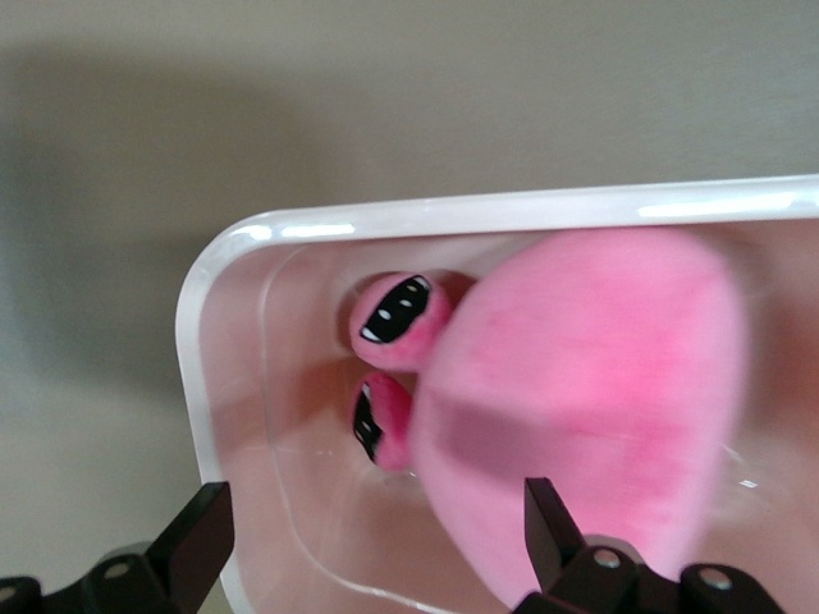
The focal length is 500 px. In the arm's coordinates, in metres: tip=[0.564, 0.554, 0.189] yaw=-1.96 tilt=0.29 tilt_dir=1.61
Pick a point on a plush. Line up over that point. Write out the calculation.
Plush: at (586, 367)
Going straight down, the gripper lands at: (424, 408)
Error right in the image: about 0.067 m
Error up in the image: about 0.025 m
Image right, in the arm's axes = (cos(yaw), sin(yaw)) = (cos(-1.96), sin(-1.96)) = (-0.379, -0.925)
Image up, in the arm's axes = (-sin(yaw), cos(yaw)) = (0.925, -0.379)
Move = error right * image right + error up * image up = 0.067 * (-0.379, -0.925) + 0.025 * (0.925, -0.379) = (-0.002, -0.071) m
Goal = tip + move = (0.564, 0.554) + (-0.002, -0.071) = (0.562, 0.483) m
Distance to move = sqrt((-0.002)^2 + (-0.071)^2) = 0.071 m
Lined up before the move (within 0.02 m)? 0.071 >= 0.02, so no
